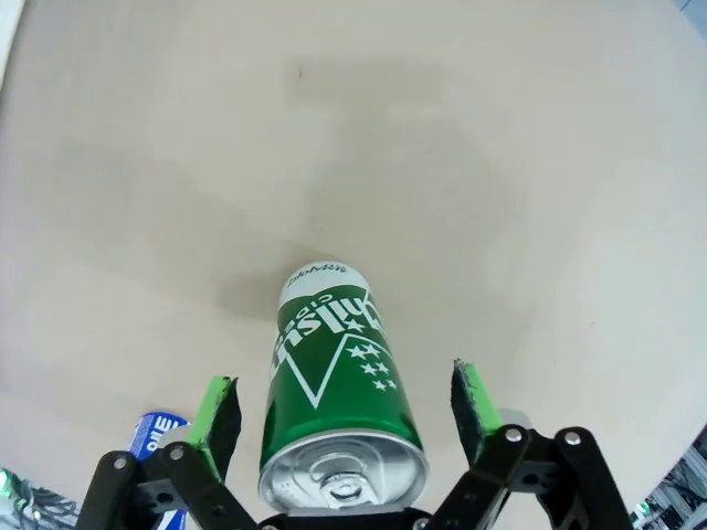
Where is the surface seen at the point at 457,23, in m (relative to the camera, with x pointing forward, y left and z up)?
(0.179, -0.057, 0.134)

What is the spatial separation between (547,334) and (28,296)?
369 mm

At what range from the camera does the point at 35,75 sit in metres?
0.16

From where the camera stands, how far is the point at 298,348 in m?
0.14

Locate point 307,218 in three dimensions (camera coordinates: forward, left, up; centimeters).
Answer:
(21.2, 2.4, 3.0)

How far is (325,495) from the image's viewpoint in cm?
10.2

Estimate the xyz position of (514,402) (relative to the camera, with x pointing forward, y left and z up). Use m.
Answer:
(0.282, -0.127, -0.101)

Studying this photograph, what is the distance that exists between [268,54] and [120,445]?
11.82 inches

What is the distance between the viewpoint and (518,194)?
21.9 cm

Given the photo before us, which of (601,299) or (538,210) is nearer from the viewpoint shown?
(538,210)

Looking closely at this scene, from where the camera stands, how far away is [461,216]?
8.70 inches

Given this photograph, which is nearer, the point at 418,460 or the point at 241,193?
the point at 418,460

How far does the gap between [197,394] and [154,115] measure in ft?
0.59

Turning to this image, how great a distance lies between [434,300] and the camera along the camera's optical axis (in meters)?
0.24

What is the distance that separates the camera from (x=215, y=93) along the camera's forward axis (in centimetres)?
18.1

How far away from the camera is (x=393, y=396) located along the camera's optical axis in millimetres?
117

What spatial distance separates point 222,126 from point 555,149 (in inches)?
7.52

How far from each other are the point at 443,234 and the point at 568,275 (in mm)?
100

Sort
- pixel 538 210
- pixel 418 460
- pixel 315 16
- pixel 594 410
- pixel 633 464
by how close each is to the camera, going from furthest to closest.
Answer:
pixel 633 464 → pixel 594 410 → pixel 538 210 → pixel 315 16 → pixel 418 460

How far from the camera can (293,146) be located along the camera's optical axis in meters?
0.20

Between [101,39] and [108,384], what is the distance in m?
0.23

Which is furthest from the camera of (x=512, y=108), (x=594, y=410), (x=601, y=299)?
(x=594, y=410)

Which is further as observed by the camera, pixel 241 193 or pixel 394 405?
pixel 241 193
